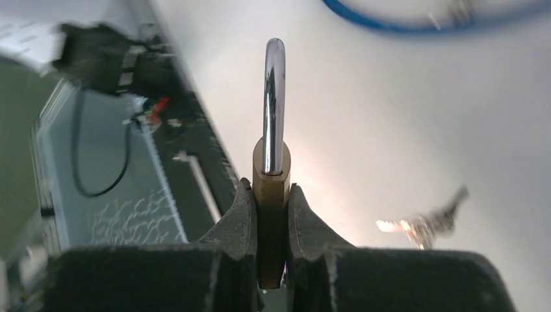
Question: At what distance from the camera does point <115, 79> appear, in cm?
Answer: 36.7 centimeters

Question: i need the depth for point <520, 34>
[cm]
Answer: 22.2 centimeters

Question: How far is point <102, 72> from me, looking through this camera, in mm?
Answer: 352 millimeters

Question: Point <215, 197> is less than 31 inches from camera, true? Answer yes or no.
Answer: Yes

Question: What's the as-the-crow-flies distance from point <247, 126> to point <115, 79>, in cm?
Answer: 18.5 centimeters

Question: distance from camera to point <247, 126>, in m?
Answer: 0.365 meters

